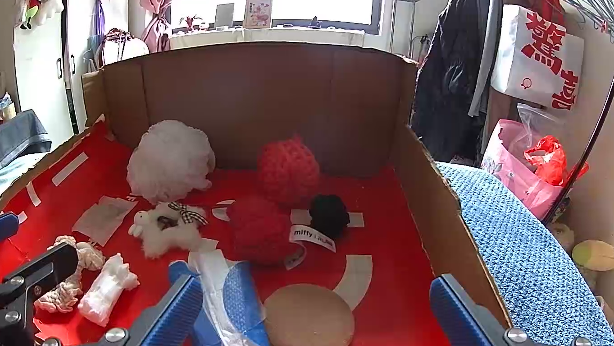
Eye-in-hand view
Width-wise, the red plush at <288, 170> comes in at 5 cm.
Straight-line distance, the black woolly ball at <328, 211> to the box at <250, 95>: 14 cm.
The distance between the lens and the box at <250, 95> is 25 cm.
